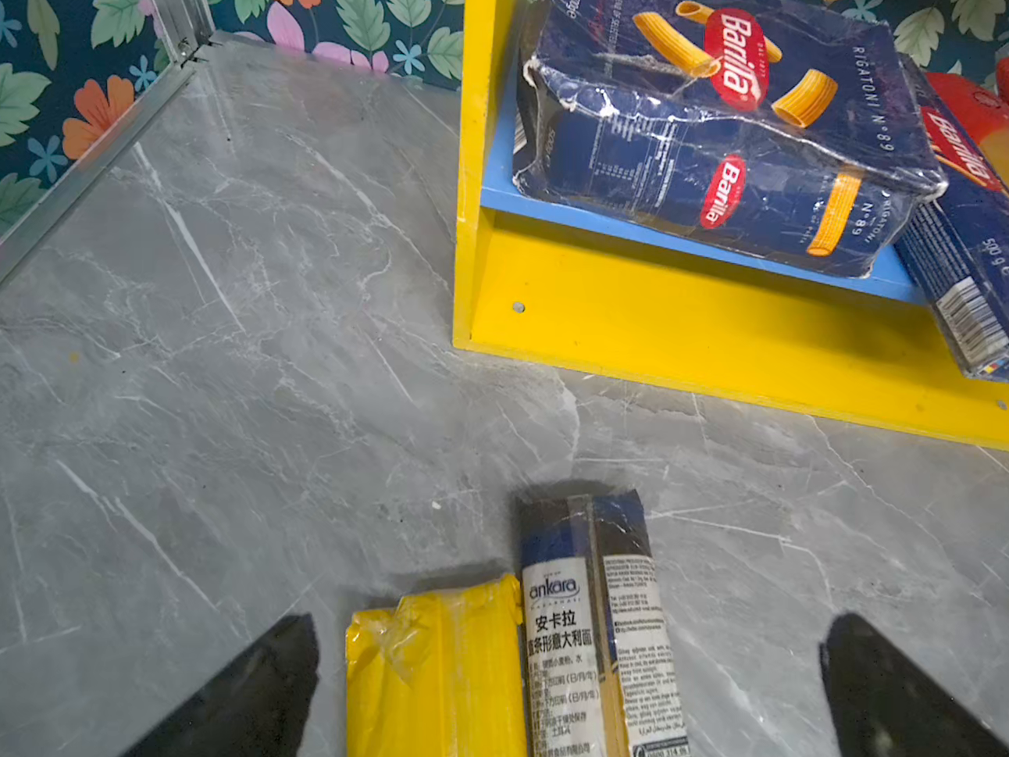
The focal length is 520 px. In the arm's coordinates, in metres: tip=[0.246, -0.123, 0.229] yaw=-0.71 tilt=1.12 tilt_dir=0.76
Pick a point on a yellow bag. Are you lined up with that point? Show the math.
Yellow bag: pixel (436, 701)
Spot straight below the gripper: (479, 725)
Offset right in the picture ~ -0.021 m
Offset up in the picture ~ 0.009 m
Picture right, in the arm's axes = (cos(yaw), sin(yaw)) = (cos(-0.71), sin(-0.71)) = (0.758, -0.652)
Picture up, in the arm's axes = (-sin(yaw), cos(yaw)) = (0.652, 0.758)
Move = offset right * picture right + offset up * picture up = -0.021 * (0.758, -0.652) + 0.009 * (0.652, 0.758) = (-0.010, 0.021) m
Goal = tip + move = (0.246, -0.123) + (-0.010, 0.021) = (0.236, -0.102) m
Length of the move = sqrt((-0.010)**2 + 0.021**2) = 0.023 m
Lined up (within 0.02 m)? 0.023 >= 0.02, so no
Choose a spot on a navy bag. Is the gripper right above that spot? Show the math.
Navy bag: pixel (586, 644)
Spot straight below the gripper: (479, 725)
Offset right in the picture ~ 0.051 m
Offset up in the picture ~ 0.032 m
Picture right, in the arm's axes = (cos(yaw), sin(yaw)) = (cos(-0.71), sin(-0.71)) = (0.758, -0.652)
Picture up, in the arm's axes = (-sin(yaw), cos(yaw)) = (0.652, 0.758)
Move = offset right * picture right + offset up * picture up = 0.051 * (0.758, -0.652) + 0.032 * (0.652, 0.758) = (0.060, -0.009) m
Goal = tip + move = (0.246, -0.123) + (0.060, -0.009) = (0.306, -0.132) m
Length of the move = sqrt(0.060**2 + (-0.009)**2) = 0.061 m
Lined up (within 0.02 m)? 0.061 >= 0.02, so no
